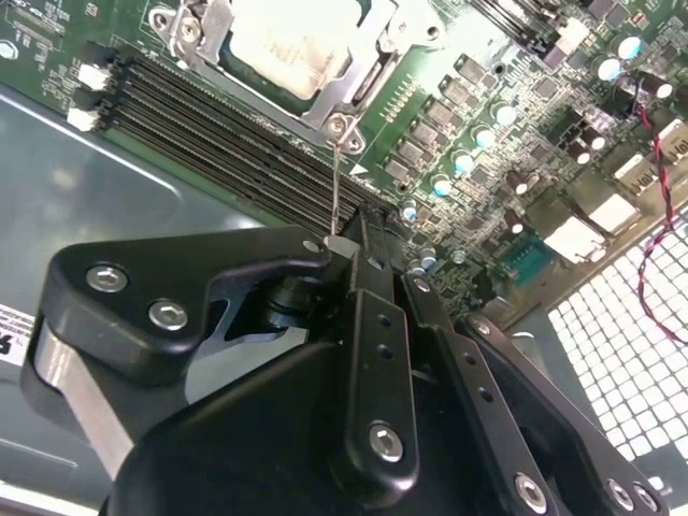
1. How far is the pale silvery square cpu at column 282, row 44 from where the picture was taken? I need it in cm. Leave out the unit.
16.6
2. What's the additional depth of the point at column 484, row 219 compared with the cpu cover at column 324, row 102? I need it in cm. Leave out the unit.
3.7
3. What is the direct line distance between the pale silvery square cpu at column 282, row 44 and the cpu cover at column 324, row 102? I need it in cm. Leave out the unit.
2.8
